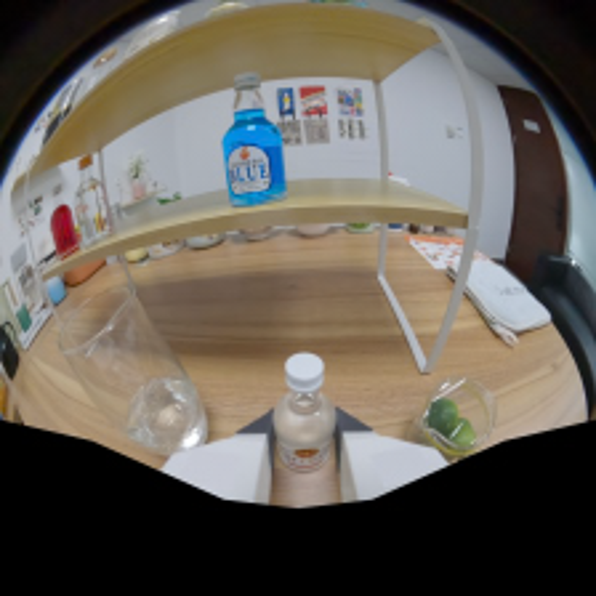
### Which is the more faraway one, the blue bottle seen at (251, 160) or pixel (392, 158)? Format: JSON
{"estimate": "pixel (392, 158)"}

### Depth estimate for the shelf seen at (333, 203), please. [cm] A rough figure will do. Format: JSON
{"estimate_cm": 12}

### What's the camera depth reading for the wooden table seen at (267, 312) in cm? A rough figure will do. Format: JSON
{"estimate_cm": 31}

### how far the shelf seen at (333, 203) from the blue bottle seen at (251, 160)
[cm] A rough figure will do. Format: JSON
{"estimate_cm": 6}

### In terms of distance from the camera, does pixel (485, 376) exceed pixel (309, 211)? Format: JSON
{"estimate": true}

